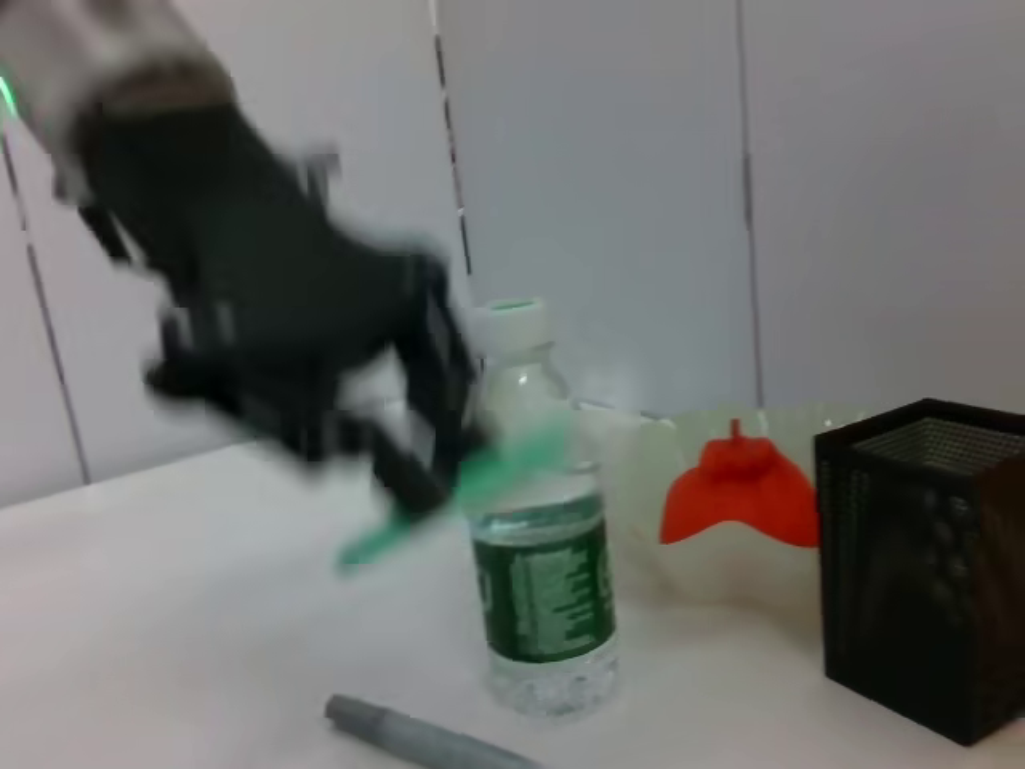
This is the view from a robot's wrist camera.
Edge to edge, the green label at (546, 593) spans 6 centimeters.
